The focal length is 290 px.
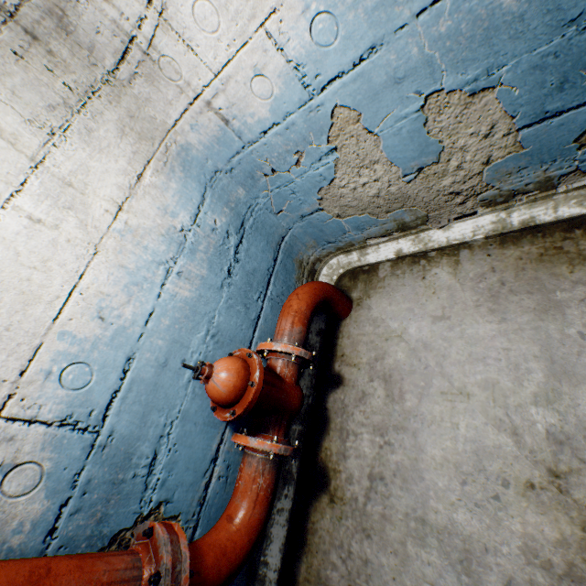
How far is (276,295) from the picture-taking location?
2127mm

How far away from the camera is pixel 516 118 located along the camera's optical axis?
1.27 metres

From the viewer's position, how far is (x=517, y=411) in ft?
4.44

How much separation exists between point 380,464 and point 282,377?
73cm

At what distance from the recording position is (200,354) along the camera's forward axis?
1629mm

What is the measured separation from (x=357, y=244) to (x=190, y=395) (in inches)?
62.5

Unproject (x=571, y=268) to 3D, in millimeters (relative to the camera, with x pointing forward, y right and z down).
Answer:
(1468, 1397, -122)

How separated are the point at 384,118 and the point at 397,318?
1.19m

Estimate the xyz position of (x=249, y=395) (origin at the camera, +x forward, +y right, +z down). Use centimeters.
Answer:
(140, -21, 49)

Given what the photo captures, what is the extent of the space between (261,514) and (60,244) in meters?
1.53

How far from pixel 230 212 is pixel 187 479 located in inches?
60.4

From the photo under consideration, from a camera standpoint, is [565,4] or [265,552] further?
[265,552]

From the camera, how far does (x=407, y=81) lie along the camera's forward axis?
124 centimetres

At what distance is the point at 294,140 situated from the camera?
1608 mm

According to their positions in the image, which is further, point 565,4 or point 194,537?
point 194,537

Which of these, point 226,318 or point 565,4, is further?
point 226,318

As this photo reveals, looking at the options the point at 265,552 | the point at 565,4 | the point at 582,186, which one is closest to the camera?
the point at 565,4

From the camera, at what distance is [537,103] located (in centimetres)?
121

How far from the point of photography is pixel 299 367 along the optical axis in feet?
5.79

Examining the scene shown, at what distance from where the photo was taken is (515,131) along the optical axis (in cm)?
132

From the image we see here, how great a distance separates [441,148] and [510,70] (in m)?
0.37

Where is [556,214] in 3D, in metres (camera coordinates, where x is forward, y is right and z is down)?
(1.57, 1.41, -0.42)

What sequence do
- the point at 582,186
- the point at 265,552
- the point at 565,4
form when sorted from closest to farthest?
the point at 565,4
the point at 582,186
the point at 265,552
